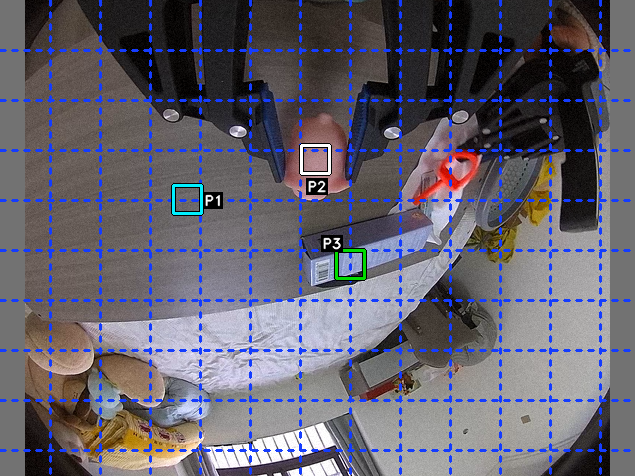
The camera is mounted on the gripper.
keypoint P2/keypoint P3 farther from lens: keypoint P3
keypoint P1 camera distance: 148 mm
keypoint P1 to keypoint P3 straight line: 162 mm
